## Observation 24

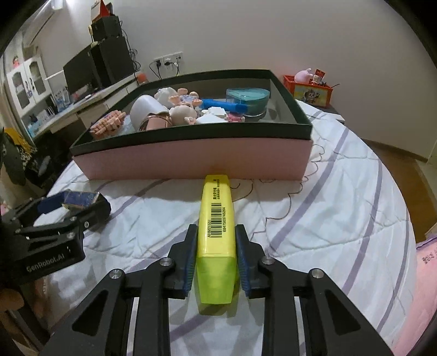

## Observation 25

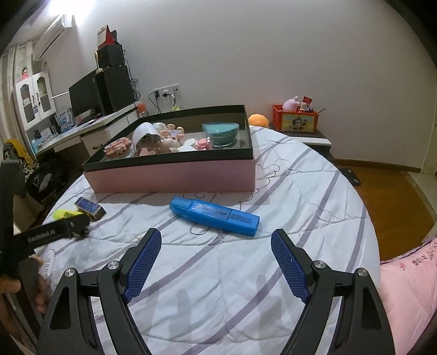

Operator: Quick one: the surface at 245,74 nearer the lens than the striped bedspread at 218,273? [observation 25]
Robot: no
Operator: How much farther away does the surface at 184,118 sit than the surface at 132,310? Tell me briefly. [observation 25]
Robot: 27.8 centimetres farther.
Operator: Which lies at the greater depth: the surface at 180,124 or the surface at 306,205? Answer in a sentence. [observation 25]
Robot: The surface at 180,124 is deeper.
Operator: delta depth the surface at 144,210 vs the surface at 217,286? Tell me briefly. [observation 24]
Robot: by 6.2 centimetres
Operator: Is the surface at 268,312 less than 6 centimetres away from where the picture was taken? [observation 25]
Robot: no
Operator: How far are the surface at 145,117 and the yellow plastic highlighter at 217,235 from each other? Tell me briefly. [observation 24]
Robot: approx 16.6 centimetres
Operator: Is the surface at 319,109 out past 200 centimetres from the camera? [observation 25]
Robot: no
